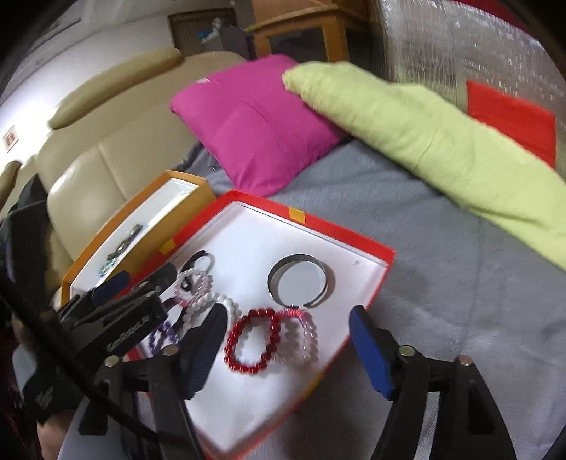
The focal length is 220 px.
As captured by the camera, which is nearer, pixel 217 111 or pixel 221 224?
pixel 221 224

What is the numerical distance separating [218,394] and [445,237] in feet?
1.070

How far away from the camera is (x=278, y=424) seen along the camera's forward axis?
0.141 meters

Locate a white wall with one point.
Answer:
[88,59]

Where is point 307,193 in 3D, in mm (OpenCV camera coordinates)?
(32, -85, 327)

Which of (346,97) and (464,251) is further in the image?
(346,97)

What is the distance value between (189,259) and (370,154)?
0.363 meters

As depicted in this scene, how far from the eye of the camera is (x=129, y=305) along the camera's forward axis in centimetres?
10.9

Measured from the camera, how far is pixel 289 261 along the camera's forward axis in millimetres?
244

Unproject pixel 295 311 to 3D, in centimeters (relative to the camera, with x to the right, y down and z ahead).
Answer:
(0.8, 5.8, 19.8)

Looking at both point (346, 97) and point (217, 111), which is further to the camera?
point (217, 111)

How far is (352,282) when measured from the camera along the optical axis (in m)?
0.211

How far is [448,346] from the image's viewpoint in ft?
0.505

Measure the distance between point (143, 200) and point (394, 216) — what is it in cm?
47.5

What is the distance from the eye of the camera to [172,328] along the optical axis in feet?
0.681

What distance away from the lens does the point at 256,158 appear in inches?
13.55

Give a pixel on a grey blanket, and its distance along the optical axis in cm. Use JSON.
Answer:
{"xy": [442, 268], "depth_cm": 21.0}

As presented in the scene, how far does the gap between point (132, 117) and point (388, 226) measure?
664 mm

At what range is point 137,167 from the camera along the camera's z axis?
15.93 inches
